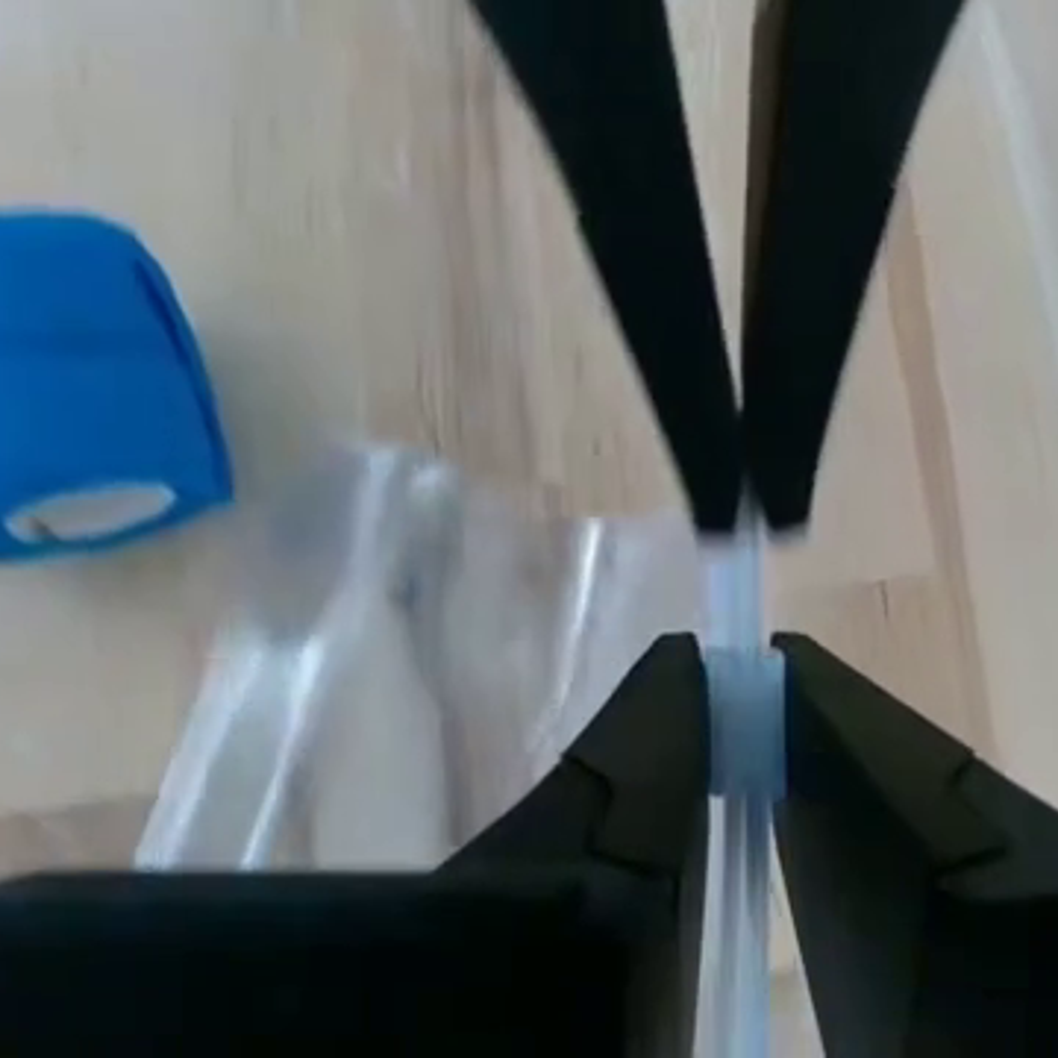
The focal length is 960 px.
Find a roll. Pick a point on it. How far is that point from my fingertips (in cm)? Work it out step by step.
Where the fingertips would meet: at (742, 688), depth ≈ 10.9 cm
Roll: at (54, 445), depth ≈ 16.1 cm
Forward = object depth − fingertip depth = 16.1 − 10.9 = 5.2 cm
Right of the fingertips ≈ -11.2 cm
Down from the fingertips ≈ -3.2 cm
Distance = √(forward² + right² + down²) = √(5.2² + (-11.2)² + (-3.2)²) = 12.8 cm
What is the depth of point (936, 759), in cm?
7.4
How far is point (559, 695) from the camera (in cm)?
21.4
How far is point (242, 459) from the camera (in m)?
0.21
